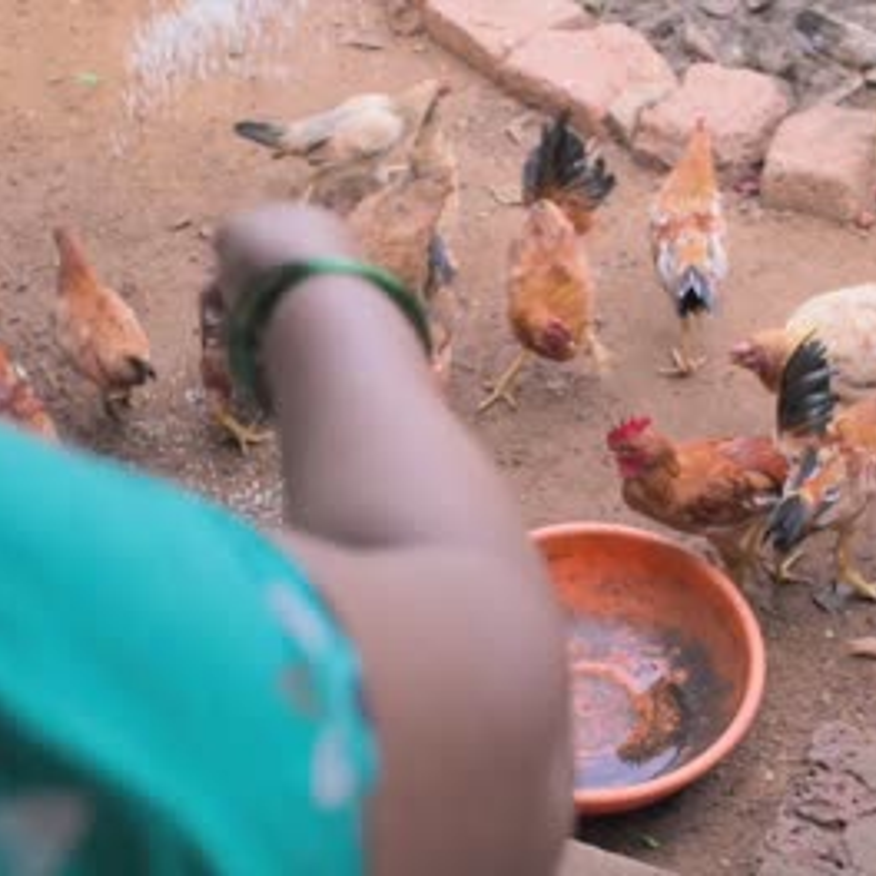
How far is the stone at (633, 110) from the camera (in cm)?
651.2
